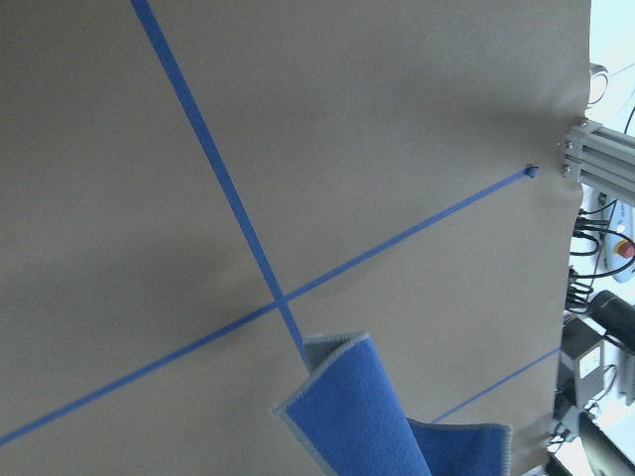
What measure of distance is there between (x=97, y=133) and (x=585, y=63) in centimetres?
48.9

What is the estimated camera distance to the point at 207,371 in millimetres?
526

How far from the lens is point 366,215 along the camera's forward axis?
490 mm

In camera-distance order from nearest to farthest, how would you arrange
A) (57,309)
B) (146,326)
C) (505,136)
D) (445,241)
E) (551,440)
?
(57,309) → (146,326) → (505,136) → (445,241) → (551,440)

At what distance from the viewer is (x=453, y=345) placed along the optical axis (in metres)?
0.680

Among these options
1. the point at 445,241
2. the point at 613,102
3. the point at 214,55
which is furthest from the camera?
the point at 613,102

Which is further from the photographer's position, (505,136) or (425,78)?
(505,136)

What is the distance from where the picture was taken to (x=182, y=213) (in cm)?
39.7

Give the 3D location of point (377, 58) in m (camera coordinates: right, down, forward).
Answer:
(0.050, -0.154, 0.390)

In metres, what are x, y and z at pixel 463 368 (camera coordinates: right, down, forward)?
(0.223, 0.196, 0.707)

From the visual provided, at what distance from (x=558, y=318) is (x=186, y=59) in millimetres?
654

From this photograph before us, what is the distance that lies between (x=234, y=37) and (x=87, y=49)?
0.320 feet

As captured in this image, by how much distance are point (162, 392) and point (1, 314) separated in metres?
0.195

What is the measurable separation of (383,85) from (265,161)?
124 mm

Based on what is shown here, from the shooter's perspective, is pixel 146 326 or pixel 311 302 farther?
pixel 311 302

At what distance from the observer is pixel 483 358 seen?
0.711m

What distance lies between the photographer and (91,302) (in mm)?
410

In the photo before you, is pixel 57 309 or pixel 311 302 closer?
pixel 57 309

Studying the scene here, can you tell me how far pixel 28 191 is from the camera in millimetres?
332

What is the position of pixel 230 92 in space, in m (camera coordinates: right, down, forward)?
(-0.067, -0.113, 0.353)

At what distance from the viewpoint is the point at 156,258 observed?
412 millimetres

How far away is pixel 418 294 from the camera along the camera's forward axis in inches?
24.02

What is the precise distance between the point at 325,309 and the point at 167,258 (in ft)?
0.676
